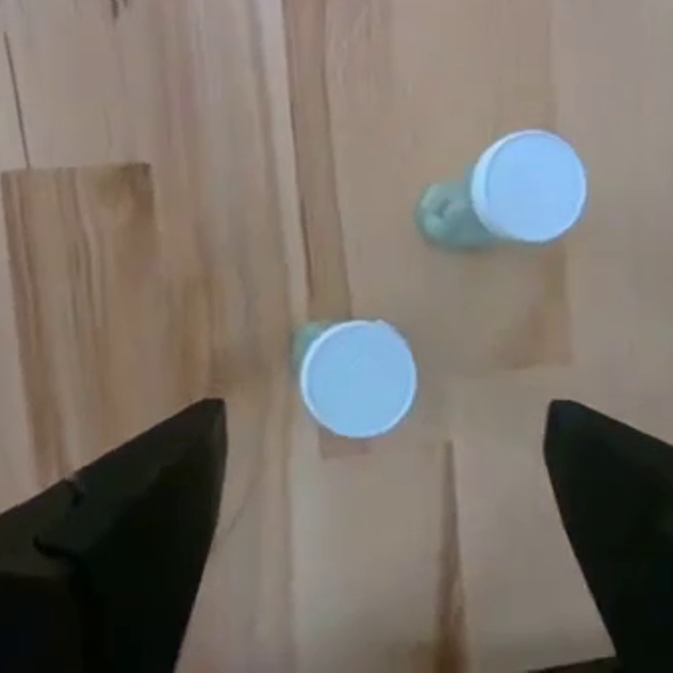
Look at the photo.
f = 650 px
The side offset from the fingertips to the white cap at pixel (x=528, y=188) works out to 0.034 meters right.
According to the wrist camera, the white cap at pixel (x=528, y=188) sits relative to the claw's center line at 0.032 meters up.
